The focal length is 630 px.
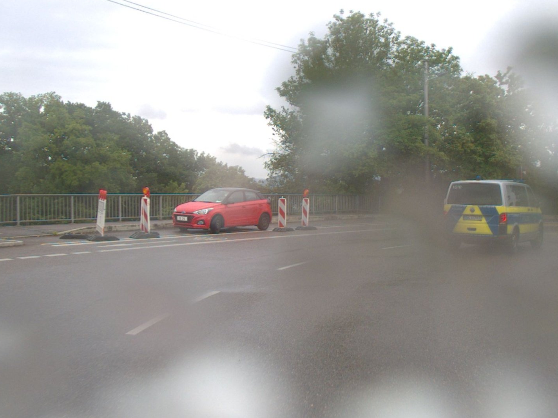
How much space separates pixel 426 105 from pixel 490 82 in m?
5.40

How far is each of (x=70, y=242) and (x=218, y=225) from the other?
5.58m

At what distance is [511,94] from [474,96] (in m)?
5.99

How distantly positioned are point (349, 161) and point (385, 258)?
2053cm

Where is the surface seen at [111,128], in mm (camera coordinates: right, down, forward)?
(-19419, -8886, 73195)

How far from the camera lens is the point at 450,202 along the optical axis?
17.2 m

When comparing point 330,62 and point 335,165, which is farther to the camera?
point 330,62

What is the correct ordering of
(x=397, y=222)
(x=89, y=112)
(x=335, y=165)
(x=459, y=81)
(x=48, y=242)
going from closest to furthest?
(x=48, y=242) → (x=397, y=222) → (x=335, y=165) → (x=459, y=81) → (x=89, y=112)

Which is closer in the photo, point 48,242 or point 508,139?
point 48,242

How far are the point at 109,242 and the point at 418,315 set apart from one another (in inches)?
430

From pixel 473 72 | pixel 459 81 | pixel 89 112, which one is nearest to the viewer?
pixel 473 72

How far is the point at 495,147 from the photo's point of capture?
3937 cm

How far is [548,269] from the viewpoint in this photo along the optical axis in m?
13.7

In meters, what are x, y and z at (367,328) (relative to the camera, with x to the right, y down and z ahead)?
(1.04, 1.34, 7.46)

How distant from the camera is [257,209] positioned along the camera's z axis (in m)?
23.0

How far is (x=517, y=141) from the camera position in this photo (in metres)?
42.3

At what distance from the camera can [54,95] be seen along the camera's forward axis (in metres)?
73.2

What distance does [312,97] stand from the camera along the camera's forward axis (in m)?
41.0

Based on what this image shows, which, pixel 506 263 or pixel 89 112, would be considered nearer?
pixel 506 263

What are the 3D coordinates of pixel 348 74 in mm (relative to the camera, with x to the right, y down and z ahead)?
(4919, -9082, 44701)

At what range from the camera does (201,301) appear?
8934 mm

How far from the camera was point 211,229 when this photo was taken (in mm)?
22903

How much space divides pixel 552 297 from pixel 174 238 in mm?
11949
